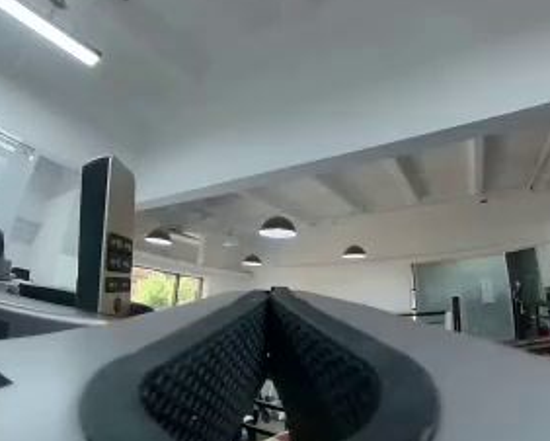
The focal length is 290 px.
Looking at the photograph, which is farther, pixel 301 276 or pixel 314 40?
pixel 301 276

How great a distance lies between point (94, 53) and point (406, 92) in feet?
7.78

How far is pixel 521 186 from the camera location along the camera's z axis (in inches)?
208.93

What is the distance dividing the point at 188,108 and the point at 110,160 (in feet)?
10.87

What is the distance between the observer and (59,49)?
251.1 centimetres

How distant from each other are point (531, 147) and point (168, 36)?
5.83 metres

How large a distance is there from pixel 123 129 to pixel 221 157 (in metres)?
1.92

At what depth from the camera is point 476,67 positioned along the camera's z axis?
4.718ft

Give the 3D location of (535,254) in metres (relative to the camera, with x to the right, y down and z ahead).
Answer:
(5.451, 1.028, 5.247)

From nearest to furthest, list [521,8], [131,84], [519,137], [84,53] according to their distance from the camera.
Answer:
1. [521,8]
2. [84,53]
3. [131,84]
4. [519,137]

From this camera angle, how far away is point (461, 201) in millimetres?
5920

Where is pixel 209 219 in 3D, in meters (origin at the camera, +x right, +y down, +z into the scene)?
(-1.501, 0.004, 6.813)

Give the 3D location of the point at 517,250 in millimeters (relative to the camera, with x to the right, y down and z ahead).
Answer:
(5130, 911, 5447)

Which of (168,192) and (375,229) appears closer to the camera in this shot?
(168,192)

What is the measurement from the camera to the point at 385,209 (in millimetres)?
6756

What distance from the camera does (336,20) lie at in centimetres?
215.4

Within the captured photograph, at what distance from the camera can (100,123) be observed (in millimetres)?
3350

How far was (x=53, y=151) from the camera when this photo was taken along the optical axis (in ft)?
9.59

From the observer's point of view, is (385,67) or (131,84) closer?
(385,67)

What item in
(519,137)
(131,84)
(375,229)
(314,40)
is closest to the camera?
(314,40)

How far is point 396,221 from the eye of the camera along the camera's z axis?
654.5 cm

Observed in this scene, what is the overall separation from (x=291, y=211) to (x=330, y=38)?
500.6 centimetres

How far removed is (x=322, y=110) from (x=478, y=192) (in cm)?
538.2
